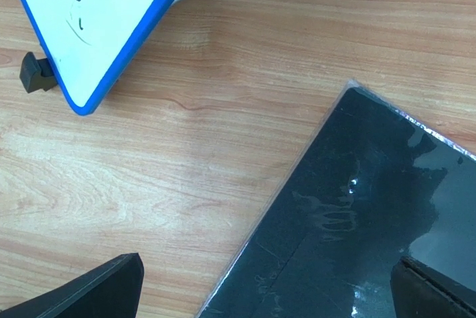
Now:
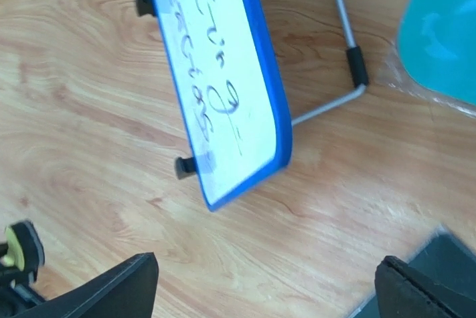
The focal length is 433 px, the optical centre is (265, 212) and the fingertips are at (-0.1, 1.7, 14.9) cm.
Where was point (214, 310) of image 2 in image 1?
[97, 258]
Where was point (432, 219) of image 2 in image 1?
[340, 76]
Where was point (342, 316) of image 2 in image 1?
[261, 209]
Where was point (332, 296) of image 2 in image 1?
[246, 190]
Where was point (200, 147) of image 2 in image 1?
[60, 45]
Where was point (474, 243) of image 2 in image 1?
[383, 91]
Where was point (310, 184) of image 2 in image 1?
[202, 70]
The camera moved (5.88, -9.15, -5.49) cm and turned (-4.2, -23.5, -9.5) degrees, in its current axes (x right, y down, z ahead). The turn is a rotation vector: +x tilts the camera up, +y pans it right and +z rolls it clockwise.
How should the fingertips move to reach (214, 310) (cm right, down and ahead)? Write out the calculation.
Match in image 1: (97, 258)
Lens distortion: small
Without the rotation = (97, 258) rotated by (4.2, 23.5, 9.5) degrees = (280, 212)
Shift in y = 212 - 310 = -98 px
Pixels from centre = 212 - 212 = 0 px
Depth = (focal length * move down - pixels from centre * move ahead) / shift = (433 * (-9.15) - 0 * (-5.49)) / (-98) = (-3961.95 - 0) / (-98) = -3961.95 / (-98) = 40.4 cm
Right of the camera = (x - centre x) * depth / focal length = (214 - 265) * 40.4 / 433 = -4.8 cm
Down from the camera = (y - centre y) * depth / focal length = (310 - 212) * 40.4 / 433 = 9.1 cm
Offset = (right, down, depth) - fingertips = (-4.8, 9.1, 40.4) - (-0.1, 1.7, 14.9) = (-4.7, 7.4, 25.5) cm
Is that point where the fingertips would close? no
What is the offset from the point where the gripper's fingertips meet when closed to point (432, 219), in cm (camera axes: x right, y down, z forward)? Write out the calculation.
Match in image 1: (340, 76)
Lens distortion: small
Without the rotation = (340, 76) rotated by (4.2, 23.5, 9.5) degrees = (587, 44)
Shift in y = 44 - 219 = -175 px
Pixels from centre = 44 - 212 = -168 px
Depth = (focal length * move down - pixels from centre * move ahead) / shift = (433 * (-9.15) - (-168) * (-5.49)) / (-175) = (-3961.95 - 922.32) / (-175) = -4884.27 / (-175) = 27.9 cm
Right of the camera = (x - centre x) * depth / focal length = (432 - 265) * 27.9 / 433 = 10.8 cm
Down from the camera = (y - centre y) * depth / focal length = (219 - 212) * 27.9 / 433 = 0.5 cm
Offset = (right, down, depth) - fingertips = (10.8, 0.5, 27.9) - (-0.1, 1.7, 14.9) = (10.9, -1.2, 13.0) cm
Is that point where the fingertips would close? no
